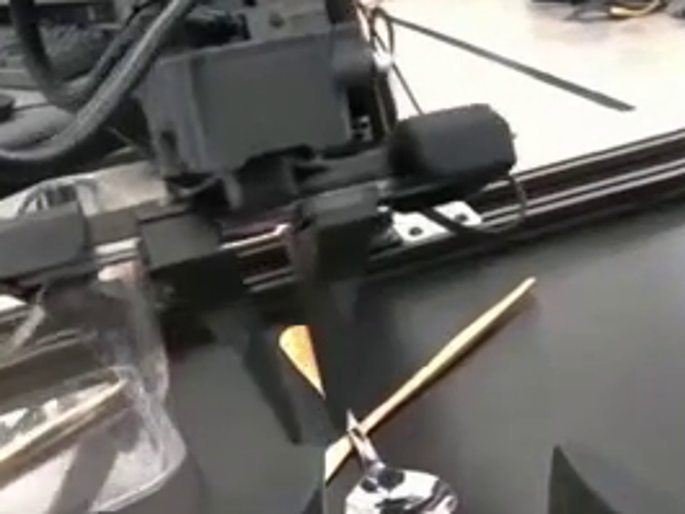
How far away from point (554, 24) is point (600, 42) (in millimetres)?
436

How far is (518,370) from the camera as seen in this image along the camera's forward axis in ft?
1.326

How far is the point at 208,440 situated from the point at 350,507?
3.93 inches

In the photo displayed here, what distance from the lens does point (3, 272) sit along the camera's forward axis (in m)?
0.261

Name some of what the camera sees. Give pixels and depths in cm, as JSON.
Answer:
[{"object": "gold stick", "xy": [440, 362], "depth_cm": 41.1}]

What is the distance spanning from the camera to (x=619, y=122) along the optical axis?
271.2 cm

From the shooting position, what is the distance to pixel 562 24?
3909 mm

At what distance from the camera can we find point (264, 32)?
0.278 m

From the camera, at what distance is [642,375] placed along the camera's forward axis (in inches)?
15.06

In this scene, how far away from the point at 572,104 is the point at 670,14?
112.0 cm

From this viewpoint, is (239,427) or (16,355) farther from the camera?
(16,355)

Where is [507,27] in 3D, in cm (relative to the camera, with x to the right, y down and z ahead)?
(78.0, -106.9, 405.5)

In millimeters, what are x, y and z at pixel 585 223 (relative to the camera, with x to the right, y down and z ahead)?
(152, -20, 528)

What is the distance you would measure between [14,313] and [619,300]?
338 millimetres

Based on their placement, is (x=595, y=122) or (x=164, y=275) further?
(x=595, y=122)

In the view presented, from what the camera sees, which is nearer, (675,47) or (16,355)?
(16,355)

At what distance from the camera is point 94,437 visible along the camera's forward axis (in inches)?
15.89

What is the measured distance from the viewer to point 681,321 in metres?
0.416
